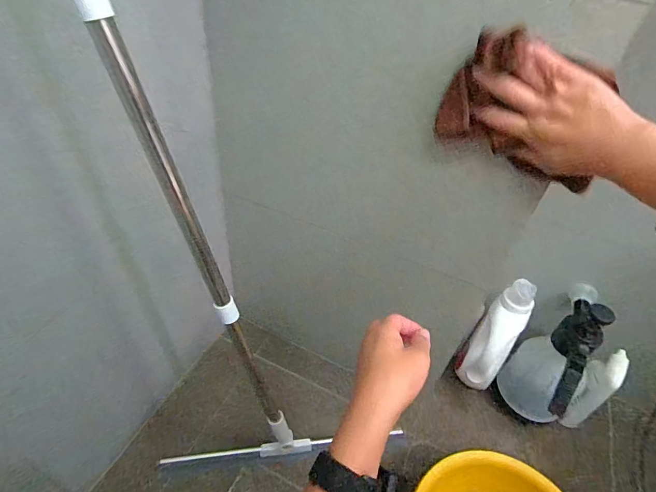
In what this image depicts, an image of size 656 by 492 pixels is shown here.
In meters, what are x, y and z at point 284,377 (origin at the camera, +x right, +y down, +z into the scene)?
(-0.097, 0.293, 0.863)

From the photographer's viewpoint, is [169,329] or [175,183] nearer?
[175,183]

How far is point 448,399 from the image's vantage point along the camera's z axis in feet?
2.926

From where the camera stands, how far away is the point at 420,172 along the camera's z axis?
550 mm

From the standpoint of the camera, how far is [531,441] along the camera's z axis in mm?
861

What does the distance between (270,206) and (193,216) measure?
0.323m

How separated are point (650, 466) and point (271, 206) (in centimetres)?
94.6

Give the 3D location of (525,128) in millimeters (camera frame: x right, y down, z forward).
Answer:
(214, -128, 423)

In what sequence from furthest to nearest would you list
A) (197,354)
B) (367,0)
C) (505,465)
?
(197,354)
(505,465)
(367,0)

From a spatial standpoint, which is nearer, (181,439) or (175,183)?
(175,183)

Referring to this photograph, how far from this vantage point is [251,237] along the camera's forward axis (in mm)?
843

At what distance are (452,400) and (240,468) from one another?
482 mm

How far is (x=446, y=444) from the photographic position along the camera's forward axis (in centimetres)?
85.5

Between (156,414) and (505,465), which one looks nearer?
(505,465)

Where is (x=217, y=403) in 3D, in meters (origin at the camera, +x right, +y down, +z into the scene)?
(-0.243, 0.347, 0.858)

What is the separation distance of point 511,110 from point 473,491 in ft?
2.064

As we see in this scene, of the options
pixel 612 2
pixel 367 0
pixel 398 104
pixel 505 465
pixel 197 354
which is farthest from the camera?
pixel 197 354

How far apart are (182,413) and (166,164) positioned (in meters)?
0.641

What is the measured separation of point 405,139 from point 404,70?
8.9cm

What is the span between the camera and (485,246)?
1.882 ft

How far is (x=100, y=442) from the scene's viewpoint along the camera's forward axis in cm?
69.3

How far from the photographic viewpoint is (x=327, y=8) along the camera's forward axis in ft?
1.563

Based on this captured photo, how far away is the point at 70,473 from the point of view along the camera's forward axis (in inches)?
25.27
